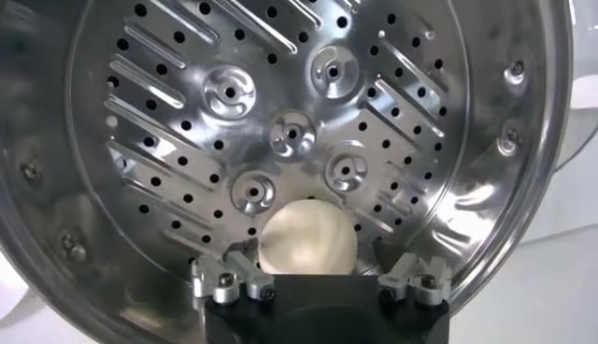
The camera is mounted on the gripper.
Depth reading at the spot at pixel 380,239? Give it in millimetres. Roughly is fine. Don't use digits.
two hundred sixty-four millimetres
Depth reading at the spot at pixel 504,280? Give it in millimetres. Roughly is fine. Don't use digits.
four hundred forty-five millimetres
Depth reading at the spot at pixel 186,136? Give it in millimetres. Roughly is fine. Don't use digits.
two hundred fifteen millimetres
